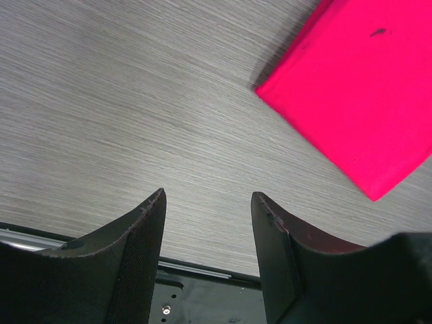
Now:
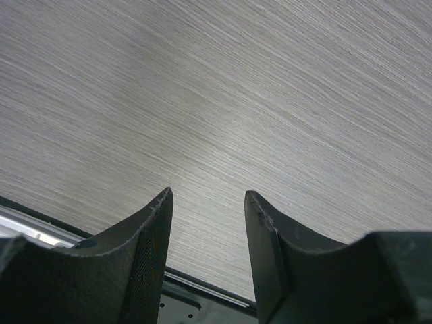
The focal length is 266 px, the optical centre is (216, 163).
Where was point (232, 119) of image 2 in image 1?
[185, 92]
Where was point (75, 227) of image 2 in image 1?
[35, 229]
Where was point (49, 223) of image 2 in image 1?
[7, 229]
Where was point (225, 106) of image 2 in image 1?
[176, 79]
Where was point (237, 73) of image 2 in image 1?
[183, 42]
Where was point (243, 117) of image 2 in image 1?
[196, 89]
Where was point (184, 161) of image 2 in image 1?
[141, 143]
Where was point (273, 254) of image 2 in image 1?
on the gripper
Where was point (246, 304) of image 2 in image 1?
[228, 275]
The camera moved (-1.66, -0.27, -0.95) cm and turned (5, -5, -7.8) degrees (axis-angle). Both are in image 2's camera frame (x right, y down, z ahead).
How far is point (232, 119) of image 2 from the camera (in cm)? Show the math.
Same point in image 1: (185, 92)
Lens distortion: small
Without the rotation = (185, 92) rotated by (-5, 5, 7.8) degrees = (217, 115)
Parallax in x = 217 - 232 = -15 px
Pixels from centre = 217 - 216 = 1 px
Depth = (focal length · move right - pixels from centre · move ahead) / parallax = (266 · (-1.66) - 1 · (-0.95)) / (-15) = (-441.56 - (-0.95)) / (-15) = -440.61 / (-15) = 29.4 cm
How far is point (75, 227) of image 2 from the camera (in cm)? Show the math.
Same point in image 1: (35, 229)
Lens distortion: small
Without the rotation = (35, 229) rotated by (-5, 5, 7.8) degrees = (55, 227)
Parallax in x = 55 - 75 = -20 px
Pixels from centre = 55 - 216 = -161 px
Depth = (focal length · move right - pixels from centre · move ahead) / parallax = (266 · (-1.66) - (-161) · (-0.95)) / (-20) = (-441.56 - 152.95) / (-20) = -594.51 / (-20) = 29.7 cm
